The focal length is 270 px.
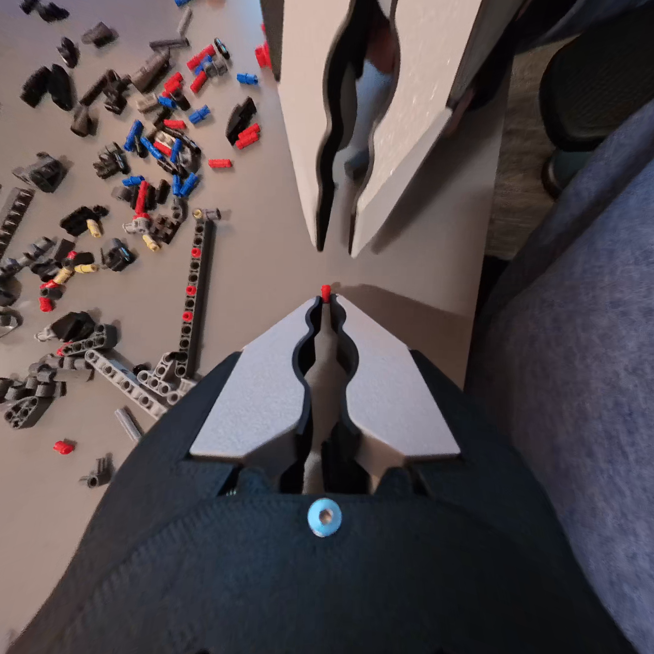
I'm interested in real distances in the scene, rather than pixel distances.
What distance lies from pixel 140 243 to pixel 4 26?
0.275 m

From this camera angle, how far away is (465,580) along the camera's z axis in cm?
4.2

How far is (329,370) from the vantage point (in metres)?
0.154

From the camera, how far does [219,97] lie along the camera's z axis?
0.198 metres

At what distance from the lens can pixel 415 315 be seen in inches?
5.98

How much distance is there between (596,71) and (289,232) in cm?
19.7

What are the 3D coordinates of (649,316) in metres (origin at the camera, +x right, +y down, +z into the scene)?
(0.099, -0.003, 0.084)

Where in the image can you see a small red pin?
[325,292]

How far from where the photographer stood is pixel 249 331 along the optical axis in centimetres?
16.4

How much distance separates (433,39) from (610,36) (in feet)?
0.535

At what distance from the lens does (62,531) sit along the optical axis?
0.522 ft

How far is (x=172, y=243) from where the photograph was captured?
0.183 m

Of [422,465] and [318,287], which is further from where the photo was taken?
[318,287]

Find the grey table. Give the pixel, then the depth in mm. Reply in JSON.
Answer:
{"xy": [269, 269], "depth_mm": 170}

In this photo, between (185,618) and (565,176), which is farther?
(565,176)

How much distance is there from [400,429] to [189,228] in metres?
0.183

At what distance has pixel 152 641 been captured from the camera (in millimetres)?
37

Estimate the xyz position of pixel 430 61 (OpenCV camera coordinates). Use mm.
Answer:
(33, -86, 89)

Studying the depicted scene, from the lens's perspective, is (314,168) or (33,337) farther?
(33,337)
